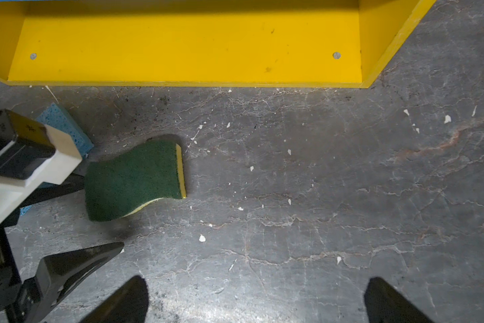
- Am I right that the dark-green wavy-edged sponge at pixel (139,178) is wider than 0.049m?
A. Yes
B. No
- A
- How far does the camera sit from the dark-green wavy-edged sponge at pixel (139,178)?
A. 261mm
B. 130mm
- A
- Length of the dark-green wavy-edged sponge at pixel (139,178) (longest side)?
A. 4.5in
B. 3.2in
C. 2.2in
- A
